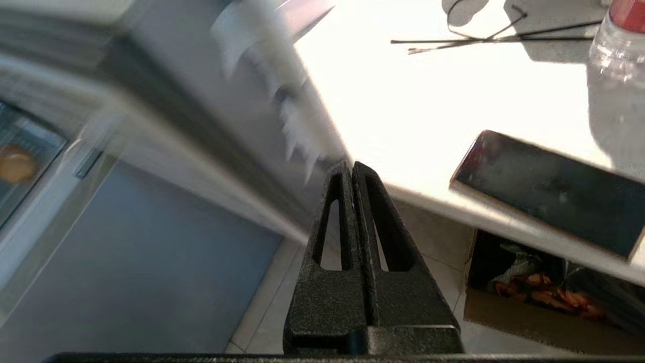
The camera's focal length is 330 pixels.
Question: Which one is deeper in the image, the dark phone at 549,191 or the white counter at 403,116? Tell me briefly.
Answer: The white counter is further away.

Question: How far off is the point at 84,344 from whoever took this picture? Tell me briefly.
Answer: 29.4 in, roughly.

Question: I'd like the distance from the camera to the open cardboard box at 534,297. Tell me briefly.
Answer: It's roughly 34.8 in from the lens.

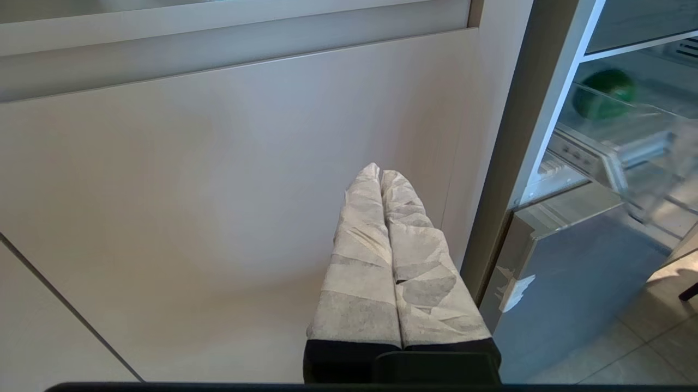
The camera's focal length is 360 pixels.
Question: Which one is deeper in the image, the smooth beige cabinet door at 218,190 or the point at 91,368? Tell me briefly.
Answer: The point at 91,368 is further away.

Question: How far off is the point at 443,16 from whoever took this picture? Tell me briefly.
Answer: 13.7 in, roughly.

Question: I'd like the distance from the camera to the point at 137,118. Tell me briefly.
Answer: It's roughly 11.4 in from the lens.

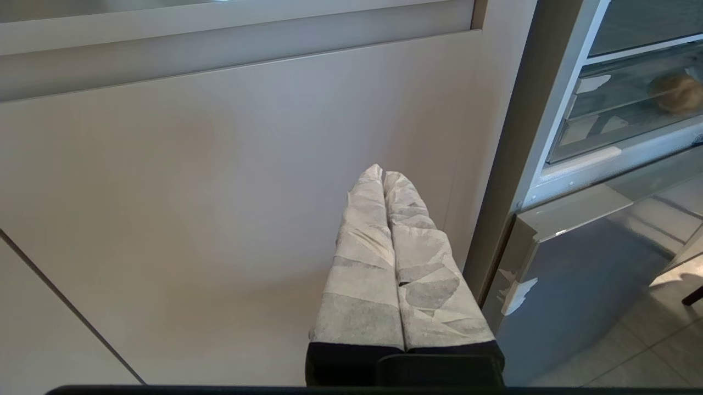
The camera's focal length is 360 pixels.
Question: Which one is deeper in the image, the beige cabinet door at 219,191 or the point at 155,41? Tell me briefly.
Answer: The beige cabinet door at 219,191 is further away.

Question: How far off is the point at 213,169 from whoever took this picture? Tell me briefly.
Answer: 13.4 in, roughly.

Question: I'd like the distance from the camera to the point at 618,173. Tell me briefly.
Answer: It's roughly 24.6 in from the lens.

